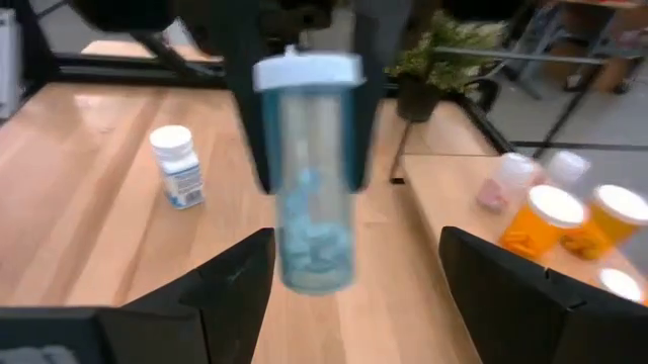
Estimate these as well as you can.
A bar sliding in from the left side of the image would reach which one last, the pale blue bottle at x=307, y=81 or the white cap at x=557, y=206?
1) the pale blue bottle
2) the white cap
2)

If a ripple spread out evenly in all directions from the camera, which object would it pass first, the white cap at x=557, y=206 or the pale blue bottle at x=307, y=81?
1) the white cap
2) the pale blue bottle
2)

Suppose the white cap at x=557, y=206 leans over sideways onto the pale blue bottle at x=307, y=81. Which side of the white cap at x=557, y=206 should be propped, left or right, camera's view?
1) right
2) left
2)

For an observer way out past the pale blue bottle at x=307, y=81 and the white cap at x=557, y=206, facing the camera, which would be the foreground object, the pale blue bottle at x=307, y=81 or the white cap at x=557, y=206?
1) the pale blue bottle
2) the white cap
2)

